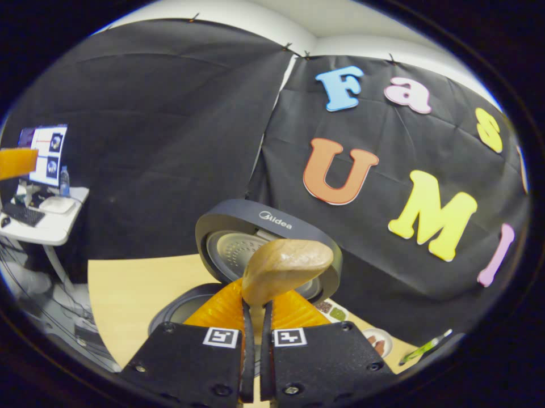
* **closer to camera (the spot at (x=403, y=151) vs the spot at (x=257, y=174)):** The spot at (x=403, y=151).
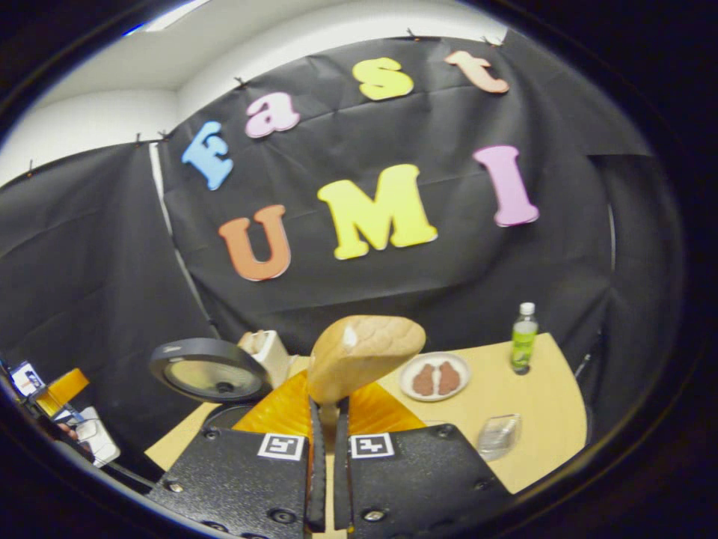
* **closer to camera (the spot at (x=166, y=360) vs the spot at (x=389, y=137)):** The spot at (x=166, y=360).
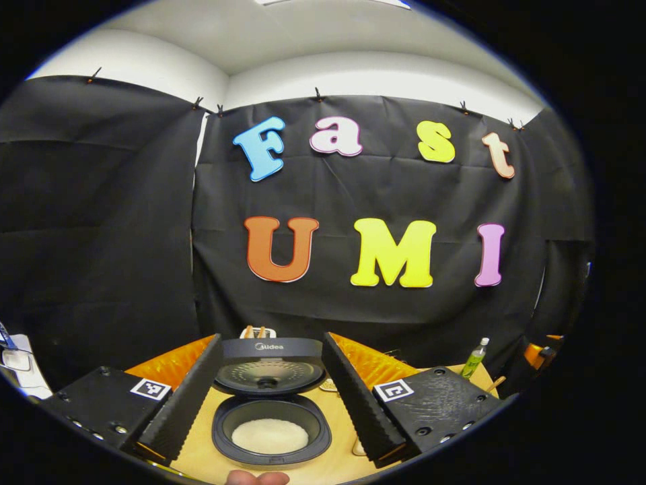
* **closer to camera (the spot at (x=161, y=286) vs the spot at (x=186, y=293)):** The spot at (x=161, y=286).
